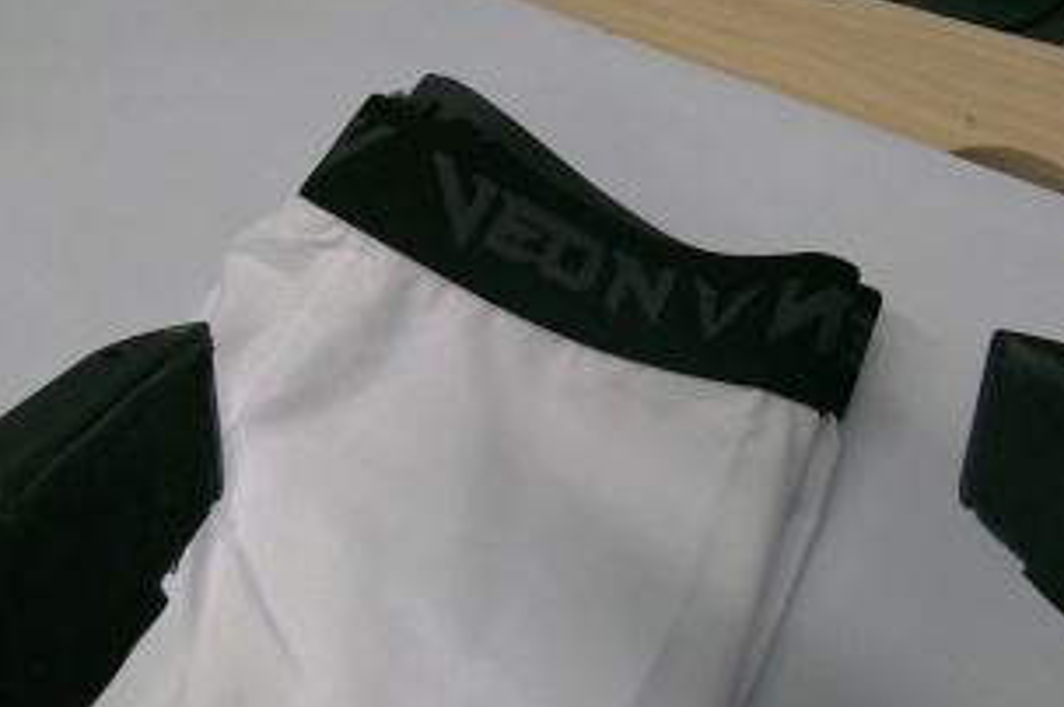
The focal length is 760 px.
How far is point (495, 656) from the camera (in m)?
0.16
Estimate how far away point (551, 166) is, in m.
0.20
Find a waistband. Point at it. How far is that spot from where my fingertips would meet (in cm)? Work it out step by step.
Where the fingertips would meet: pixel (573, 334), depth ~ 11.2 cm
Waistband: pixel (596, 278), depth ~ 19.4 cm
Ahead = object depth - fingertip depth = 19.4 - 11.2 = 8.2 cm
Right of the fingertips ~ 1.2 cm
Down from the fingertips ~ -1.0 cm
Distance = sqrt(ahead**2 + right**2 + down**2) = sqrt(8.2**2 + 1.2**2 + (-1.0)**2) = 8.3 cm
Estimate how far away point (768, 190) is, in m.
0.24
